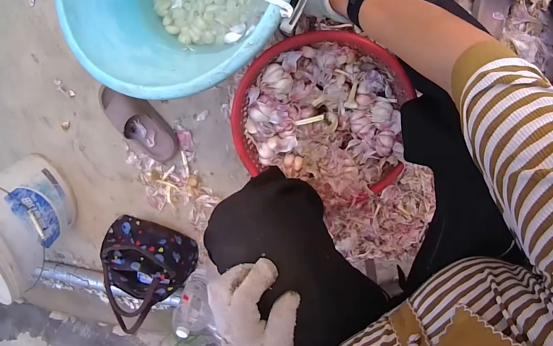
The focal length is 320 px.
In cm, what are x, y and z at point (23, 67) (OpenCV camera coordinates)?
(-71.5, -26.1, 64.9)

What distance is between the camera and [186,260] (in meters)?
0.750

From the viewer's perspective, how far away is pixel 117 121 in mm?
623

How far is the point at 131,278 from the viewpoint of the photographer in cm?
75.2

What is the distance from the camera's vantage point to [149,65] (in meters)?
0.434

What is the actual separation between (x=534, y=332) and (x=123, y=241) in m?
0.798

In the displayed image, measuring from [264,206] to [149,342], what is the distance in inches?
35.14

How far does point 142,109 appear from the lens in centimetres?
64.5

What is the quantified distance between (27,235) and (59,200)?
158 millimetres

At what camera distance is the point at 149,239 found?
0.723 meters

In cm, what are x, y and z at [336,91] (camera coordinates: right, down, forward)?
(10.9, -14.9, 56.7)

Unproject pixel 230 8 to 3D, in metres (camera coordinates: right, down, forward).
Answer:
(-0.085, -0.289, 0.515)

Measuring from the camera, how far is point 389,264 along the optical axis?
79.4 centimetres

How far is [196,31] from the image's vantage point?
53.7 centimetres

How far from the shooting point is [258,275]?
0.292 m

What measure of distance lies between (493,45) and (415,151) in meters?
0.227
